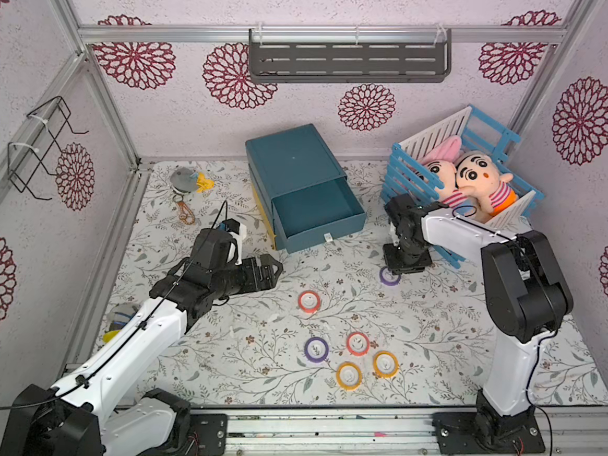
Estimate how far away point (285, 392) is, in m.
0.810
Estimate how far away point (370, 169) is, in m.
1.223
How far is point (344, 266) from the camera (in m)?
0.999
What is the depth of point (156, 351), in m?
0.532
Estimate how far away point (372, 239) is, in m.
1.054
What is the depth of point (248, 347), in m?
0.871
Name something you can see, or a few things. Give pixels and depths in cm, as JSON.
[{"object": "teal drawer cabinet", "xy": [304, 193], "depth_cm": 86.4}]
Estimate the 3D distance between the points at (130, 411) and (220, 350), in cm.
28.6
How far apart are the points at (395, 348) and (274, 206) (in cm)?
41.7
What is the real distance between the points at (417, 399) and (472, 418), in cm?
10.6
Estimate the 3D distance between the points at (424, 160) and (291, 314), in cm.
55.1
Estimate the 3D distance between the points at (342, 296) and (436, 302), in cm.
22.4
